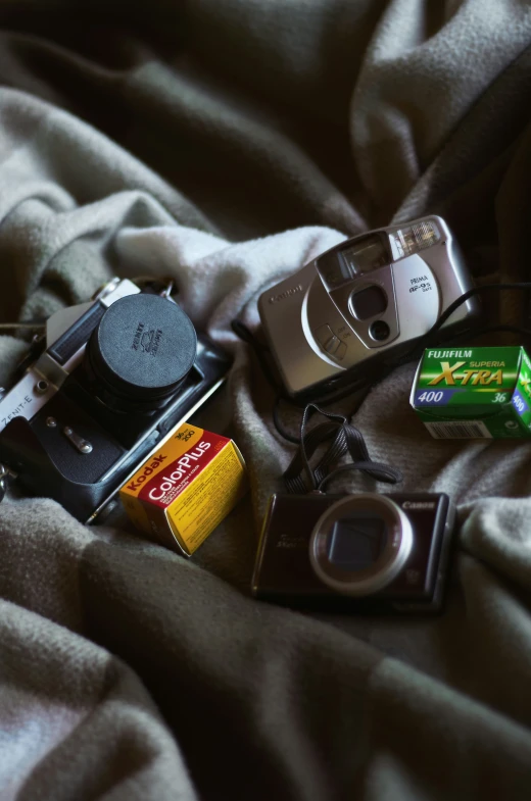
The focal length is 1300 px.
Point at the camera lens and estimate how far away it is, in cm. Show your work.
Pixel: (140, 352)
Opposite edges: (111, 407), (169, 300)
Span in pixels = sqrt((169 - 111)**2 + (407 - 300)**2) = 122 px
Real span ~ 6.3 cm
Distance from the camera = focal length * real span / span in pixels = 1300 * 6.3 / 122 = 67.1 cm
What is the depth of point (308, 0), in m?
0.79
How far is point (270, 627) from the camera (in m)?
0.60
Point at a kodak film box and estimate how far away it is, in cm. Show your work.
Pixel: (185, 488)
Opposite edges: (145, 532), (229, 440)
Span in pixels = sqrt((229 - 145)**2 + (532 - 440)**2) = 125 px
Real span ~ 6.3 cm
Distance from the camera = focal length * real span / span in pixels = 1300 * 6.3 / 125 = 65.5 cm
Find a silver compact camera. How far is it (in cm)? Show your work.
Pixel: (365, 305)
Opposite edges: (273, 354), (459, 250)
Span in pixels = sqrt((459 - 273)**2 + (354 - 250)**2) = 213 px
Real span ~ 11.3 cm
Distance from the camera = focal length * real span / span in pixels = 1300 * 11.3 / 213 = 69.0 cm
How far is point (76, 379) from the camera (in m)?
0.69
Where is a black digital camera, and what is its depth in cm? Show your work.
Pixel: (356, 552)
Opposite edges: (256, 556), (448, 548)
Span in pixels = sqrt((448 - 256)**2 + (556 - 548)**2) = 192 px
Real span ~ 8.9 cm
Distance from the camera = focal length * real span / span in pixels = 1300 * 8.9 / 192 = 60.3 cm
